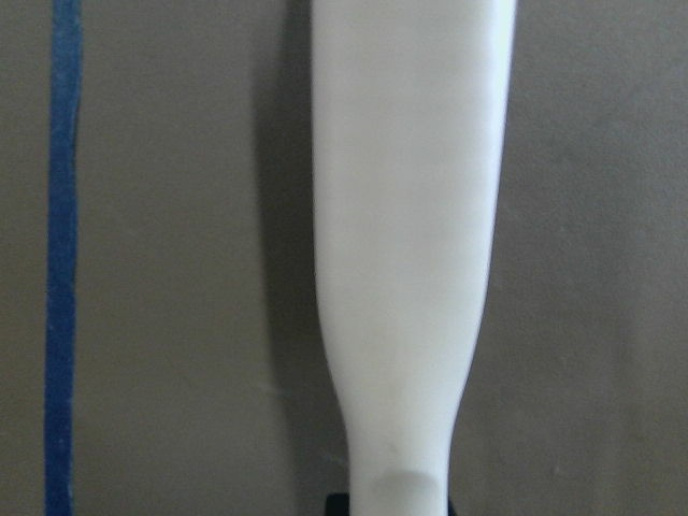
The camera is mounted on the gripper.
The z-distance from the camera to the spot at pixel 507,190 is 16.0 centimetres.
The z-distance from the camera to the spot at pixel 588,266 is 16.2 centimetres.
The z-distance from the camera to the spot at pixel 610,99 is 15.7 centimetres.
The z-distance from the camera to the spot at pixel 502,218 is 16.1 centimetres.
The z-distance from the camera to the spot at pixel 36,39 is 15.8 centimetres.
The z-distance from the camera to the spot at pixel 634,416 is 16.6 centimetres.
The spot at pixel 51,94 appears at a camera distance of 16.0 centimetres.
